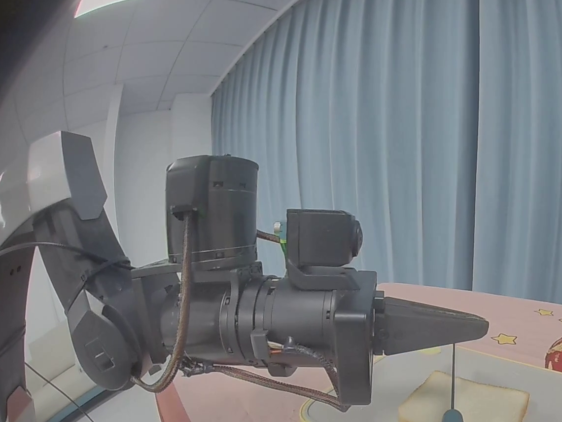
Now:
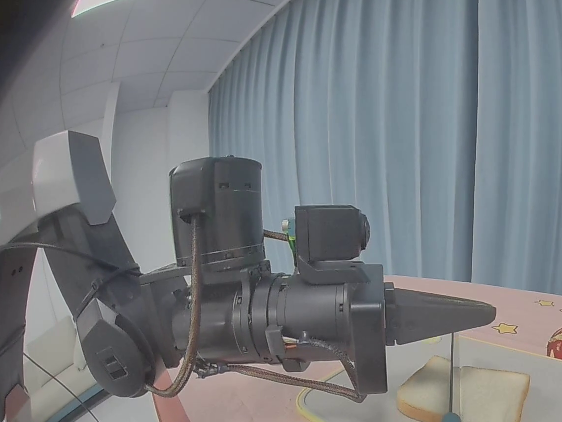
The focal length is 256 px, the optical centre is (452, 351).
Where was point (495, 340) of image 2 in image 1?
[494, 351]
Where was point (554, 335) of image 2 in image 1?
[552, 346]
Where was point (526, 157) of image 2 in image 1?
[526, 164]
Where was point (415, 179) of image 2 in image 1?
[416, 186]
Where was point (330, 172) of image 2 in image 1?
[332, 178]
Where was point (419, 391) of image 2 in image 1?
[419, 407]
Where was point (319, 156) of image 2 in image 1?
[321, 162]
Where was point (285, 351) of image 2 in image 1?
moved
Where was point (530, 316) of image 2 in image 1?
[529, 326]
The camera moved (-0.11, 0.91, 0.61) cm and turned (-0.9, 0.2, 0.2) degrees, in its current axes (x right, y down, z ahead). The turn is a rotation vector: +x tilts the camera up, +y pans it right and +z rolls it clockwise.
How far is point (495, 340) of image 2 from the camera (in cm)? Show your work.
In image 1: (494, 351)
Lens distortion: small
Corrected for the turn = (494, 351) rotated by (0.9, -0.2, -0.2) degrees = (493, 347)
Disparity in y = 347 - 340 = 7 px, too small to triangulate
Estimated depth ≈ 32.6 cm
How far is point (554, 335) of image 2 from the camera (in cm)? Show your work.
In image 1: (552, 346)
Lens distortion: small
Corrected for the turn = (552, 346) rotated by (0.9, -0.2, -0.2) degrees = (551, 342)
Disparity in y = 342 - 335 = 7 px, too small to triangulate
Estimated depth ≈ 34.1 cm
